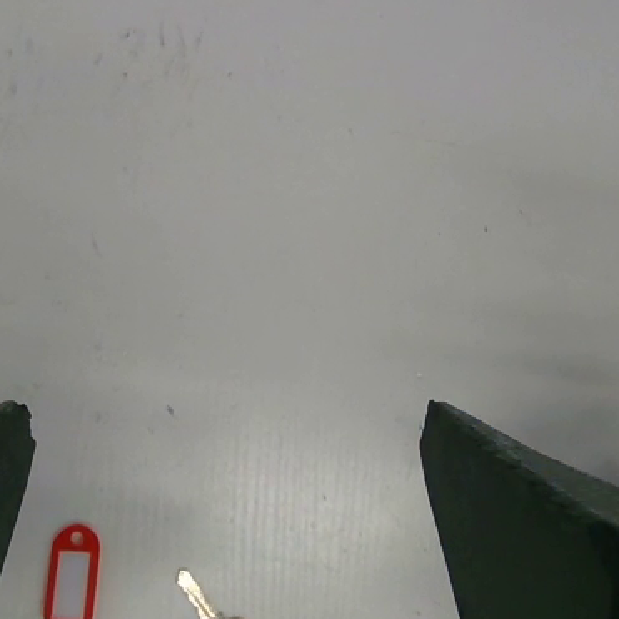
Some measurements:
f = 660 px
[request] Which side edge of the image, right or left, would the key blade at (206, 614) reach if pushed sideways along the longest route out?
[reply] right
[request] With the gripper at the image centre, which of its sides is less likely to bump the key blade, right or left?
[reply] right
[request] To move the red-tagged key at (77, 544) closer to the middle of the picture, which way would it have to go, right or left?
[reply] right
